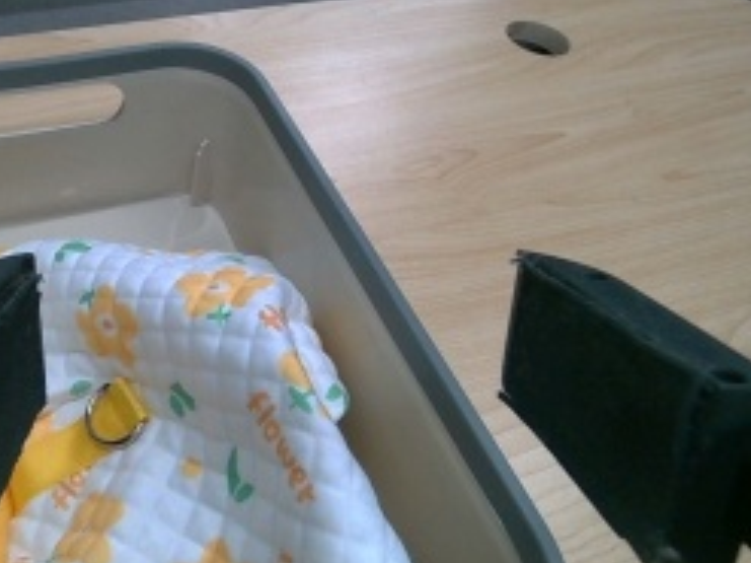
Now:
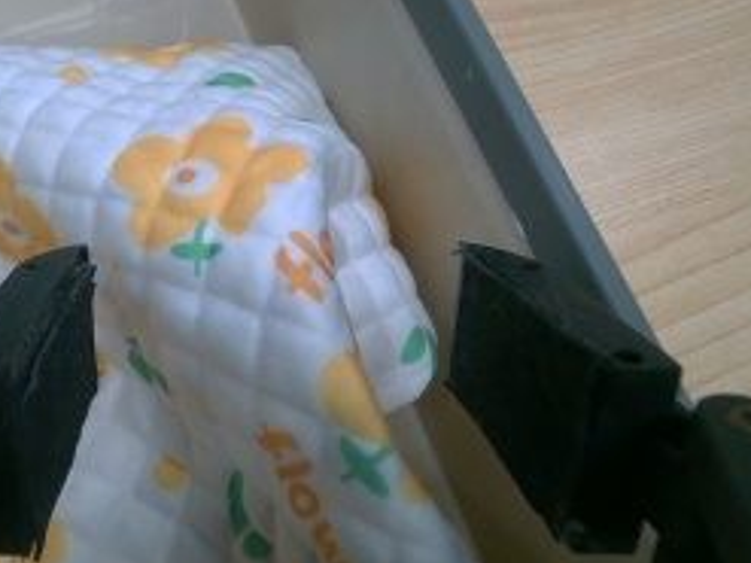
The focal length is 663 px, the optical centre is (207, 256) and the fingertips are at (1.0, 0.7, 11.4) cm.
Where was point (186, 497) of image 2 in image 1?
[201, 482]
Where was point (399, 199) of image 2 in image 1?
[329, 336]
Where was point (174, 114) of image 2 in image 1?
[205, 266]
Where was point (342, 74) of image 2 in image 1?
[296, 272]
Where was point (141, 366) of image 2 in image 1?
[179, 400]
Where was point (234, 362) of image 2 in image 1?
[237, 364]
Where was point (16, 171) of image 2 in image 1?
[117, 291]
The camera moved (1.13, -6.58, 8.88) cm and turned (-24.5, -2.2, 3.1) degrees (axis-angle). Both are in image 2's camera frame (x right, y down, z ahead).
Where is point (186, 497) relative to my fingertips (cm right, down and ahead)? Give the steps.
Match in image 1: (201, 482)
Lens distortion: small
With the camera's turn undone = (201, 482) rotated by (24.5, 2.2, -3.1) degrees = (231, 190)
Shift in y = 190 - 497 = -307 px
Pixels from centre = 190 - 256 = -66 px
Depth = (focal length * move down - pixels from centre * move ahead) / shift = (663 * (-6.58) - (-66) * 8.88) / (-307) = (-4362.54 - (-586.08)) / (-307) = -3776.46 / (-307) = 12.3 cm
Right of the camera = (x - centre x) * depth / focal length = (186 - 207) * 12.3 / 663 = -0.4 cm
Down from the camera = (y - centre y) * depth / focal length = (497 - 256) * 12.3 / 663 = 4.5 cm
From the fingertips = (right, down, depth) - fingertips = (-0.4, 4.5, 12.3) - (1.0, 0.7, 11.4) = (-1.4, 3.8, 0.9) cm
Would the fingertips close on that exact spot? no
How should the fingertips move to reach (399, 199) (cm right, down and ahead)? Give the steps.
Match in image 1: (329, 336)
Lens distortion: small
With the camera's turn undone = (329, 336) rotated by (24.5, 2.2, -3.1) degrees = (358, 37)
Shift in y = 37 - 199 = -162 px
Pixels from centre = 37 - 256 = -219 px
Depth = (focal length * move down - pixels from centre * move ahead) / shift = (663 * (-6.58) - (-219) * 8.88) / (-162) = (-4362.54 - (-1944.72)) / (-162) = -2417.82 / (-162) = 14.9 cm
Right of the camera = (x - centre x) * depth / focal length = (399 - 207) * 14.9 / 663 = 4.3 cm
Down from the camera = (y - centre y) * depth / focal length = (199 - 256) * 14.9 / 663 = -1.3 cm
From the fingertips = (right, down, depth) - fingertips = (4.3, -1.3, 14.9) - (1.0, 0.7, 11.4) = (3.3, -2.0, 3.5) cm
Would the fingertips close on that exact spot? no
